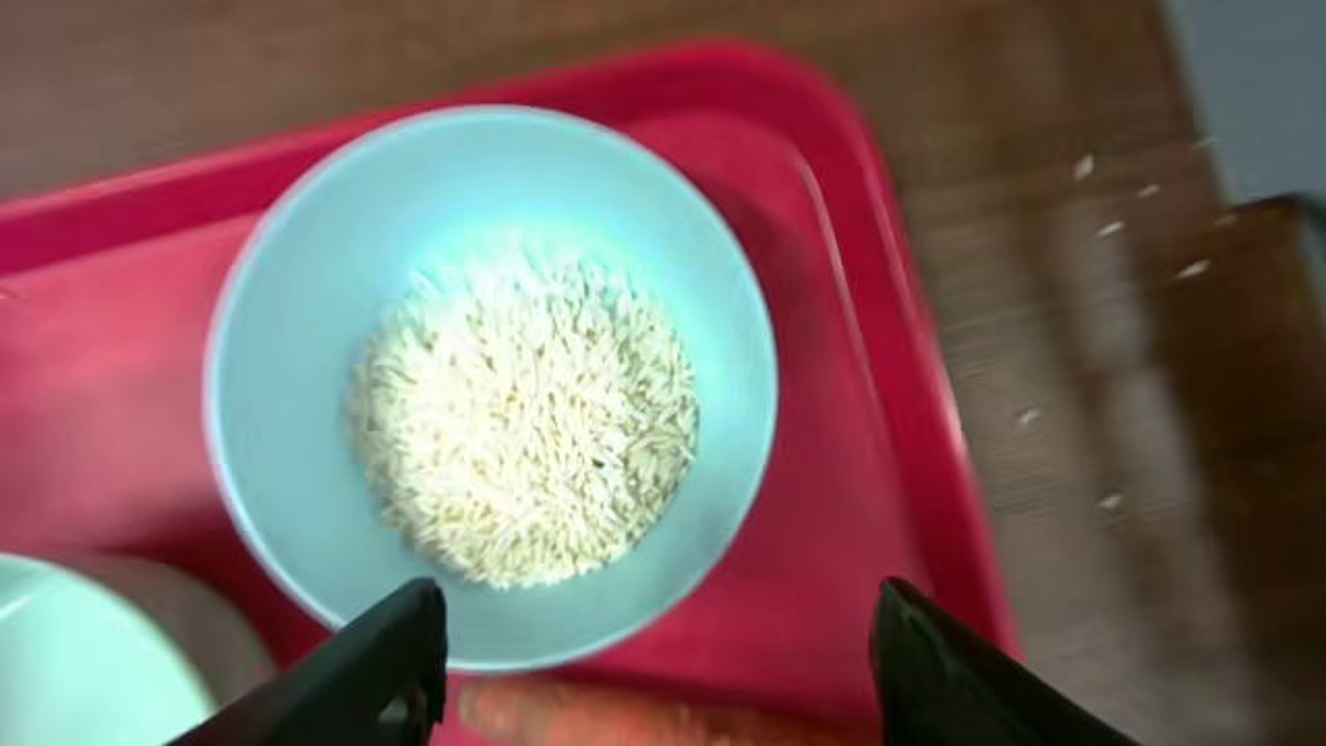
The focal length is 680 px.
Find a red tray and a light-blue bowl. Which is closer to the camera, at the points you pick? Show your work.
Red tray: at (121, 245), depth: about 18.4 cm
Light-blue bowl: at (463, 177), depth: about 15.7 cm
Depths: 15.7 < 18.4
Answer: light-blue bowl
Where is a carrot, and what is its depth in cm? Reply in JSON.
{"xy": [531, 711], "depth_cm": 16.8}
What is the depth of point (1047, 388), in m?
0.201
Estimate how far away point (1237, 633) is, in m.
0.201
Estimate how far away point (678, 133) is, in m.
0.195
